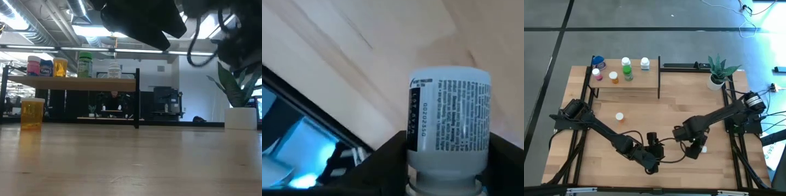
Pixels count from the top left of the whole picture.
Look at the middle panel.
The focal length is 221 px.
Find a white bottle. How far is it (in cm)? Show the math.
Position in the image: (449, 118)
Edge pixels: (407, 144), (488, 146)
Size in pixels = sqrt((488 - 407)**2 + (146 - 144)**2) = 81 px
Actual size ~ 3.0 cm
Distance from the camera = focal length * actual size / size in pixels = 221 * 3.0 / 81 = 8.2 cm
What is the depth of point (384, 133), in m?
0.27
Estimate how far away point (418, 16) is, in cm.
14.5
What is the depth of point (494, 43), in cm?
14.6
